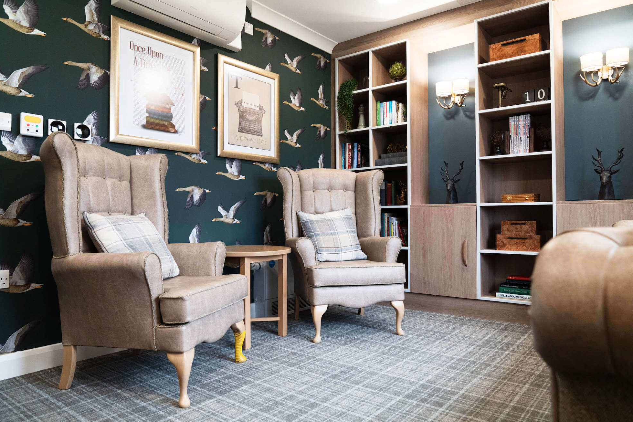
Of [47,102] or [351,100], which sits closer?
[47,102]

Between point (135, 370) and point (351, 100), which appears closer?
point (135, 370)

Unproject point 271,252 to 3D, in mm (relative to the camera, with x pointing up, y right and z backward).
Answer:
(-257, -282, -2605)

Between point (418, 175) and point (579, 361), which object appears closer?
point (579, 361)

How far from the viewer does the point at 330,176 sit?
3.44m

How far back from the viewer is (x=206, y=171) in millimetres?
3135

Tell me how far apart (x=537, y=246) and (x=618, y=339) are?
2.87 meters

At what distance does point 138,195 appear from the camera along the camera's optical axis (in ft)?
7.96

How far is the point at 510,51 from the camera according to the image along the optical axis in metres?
3.31

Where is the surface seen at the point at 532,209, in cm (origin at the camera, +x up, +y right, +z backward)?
(1, 178, -344)

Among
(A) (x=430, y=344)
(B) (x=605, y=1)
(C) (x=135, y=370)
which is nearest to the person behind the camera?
(C) (x=135, y=370)

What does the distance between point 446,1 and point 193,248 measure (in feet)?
9.27

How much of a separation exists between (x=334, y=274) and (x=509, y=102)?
2236mm

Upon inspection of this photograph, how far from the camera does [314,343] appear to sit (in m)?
2.62

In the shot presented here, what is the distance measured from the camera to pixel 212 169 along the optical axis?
318 centimetres

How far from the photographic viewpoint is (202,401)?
178cm

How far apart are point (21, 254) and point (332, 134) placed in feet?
9.55

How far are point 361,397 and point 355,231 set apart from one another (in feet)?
5.25

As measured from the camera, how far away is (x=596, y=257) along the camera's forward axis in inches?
22.0

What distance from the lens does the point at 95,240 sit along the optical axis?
1984 mm

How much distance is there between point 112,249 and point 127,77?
4.13ft

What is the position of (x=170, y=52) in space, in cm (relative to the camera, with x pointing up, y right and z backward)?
(110, -101, -289)

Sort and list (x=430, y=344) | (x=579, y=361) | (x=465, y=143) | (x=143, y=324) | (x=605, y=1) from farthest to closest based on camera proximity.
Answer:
1. (x=465, y=143)
2. (x=605, y=1)
3. (x=430, y=344)
4. (x=143, y=324)
5. (x=579, y=361)
